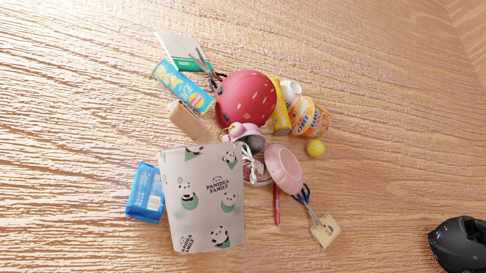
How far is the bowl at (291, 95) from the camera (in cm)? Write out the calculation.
Edge pixels: (281, 81), (288, 106)
True size parallel to the image plane ~ 10.4 cm
Apparent size = sqrt((288 - 281)**2 + (106 - 81)**2) = 26 px
Focal length ~ 350 px
Distance = focal length * true size / apparent size = 350 * 10.4 / 26 = 140.0 cm
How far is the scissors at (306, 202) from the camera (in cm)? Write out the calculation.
Edge pixels: (299, 192), (324, 225)
True size parallel to the image plane ~ 14.2 cm
Apparent size = sqrt((324 - 299)**2 + (225 - 192)**2) = 41 px
Distance = focal length * true size / apparent size = 350 * 14.2 / 41 = 121.2 cm
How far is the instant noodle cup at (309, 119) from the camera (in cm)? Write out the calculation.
Edge pixels: (288, 116), (330, 116)
True size parallel to the image plane ~ 15.6 cm
Apparent size = 330 - 288 = 42 px
Distance = focal length * true size / apparent size = 350 * 15.6 / 42 = 130.0 cm
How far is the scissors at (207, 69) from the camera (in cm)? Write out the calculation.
Edge pixels: (190, 54), (220, 81)
True size parallel to the image plane ~ 14.2 cm
Apparent size = sqrt((220 - 190)**2 + (81 - 54)**2) = 40 px
Distance = focal length * true size / apparent size = 350 * 14.2 / 40 = 124.2 cm
